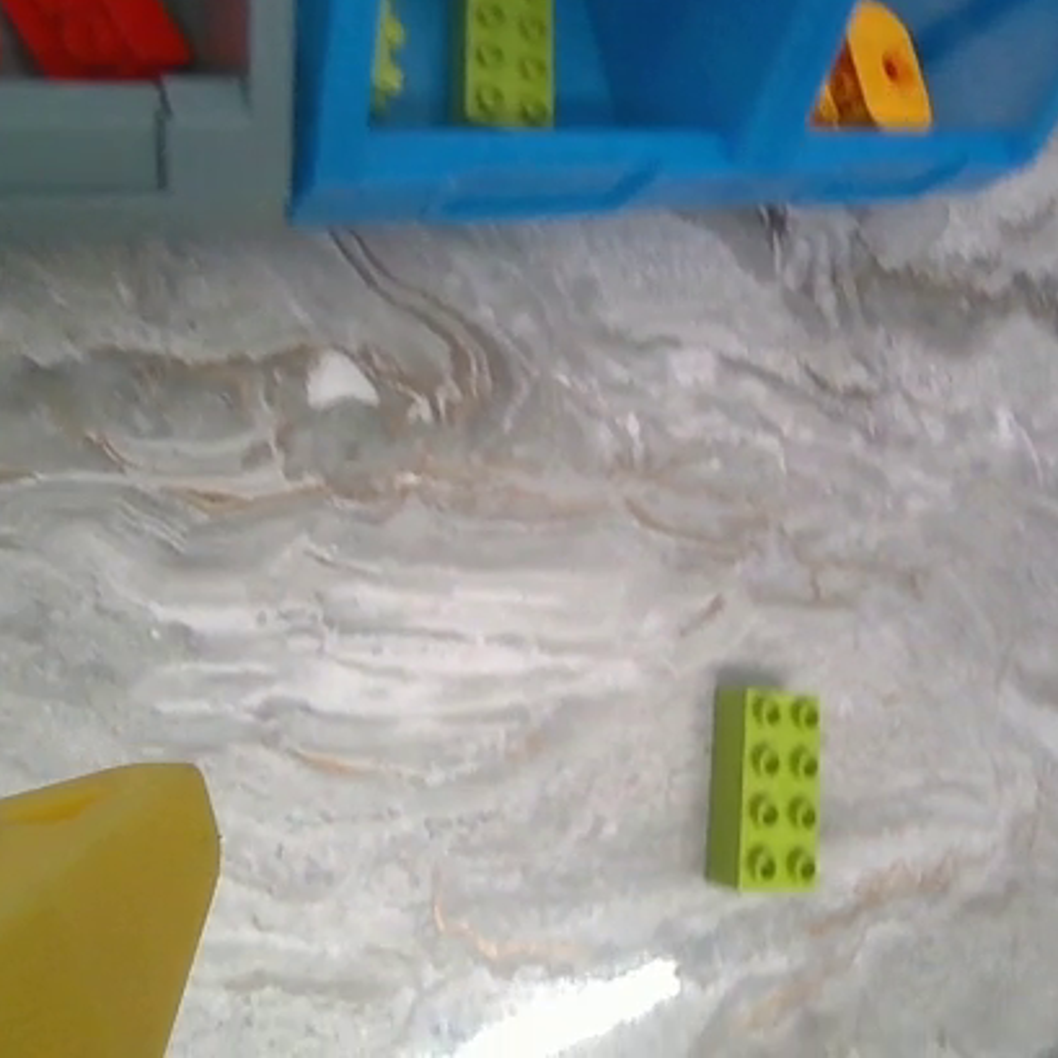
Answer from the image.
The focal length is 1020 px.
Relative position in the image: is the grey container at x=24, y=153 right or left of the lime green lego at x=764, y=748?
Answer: Left.
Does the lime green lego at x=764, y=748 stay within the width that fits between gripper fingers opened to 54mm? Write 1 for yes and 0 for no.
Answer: 1
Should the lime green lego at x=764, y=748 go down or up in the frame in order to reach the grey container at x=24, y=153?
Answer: Up.
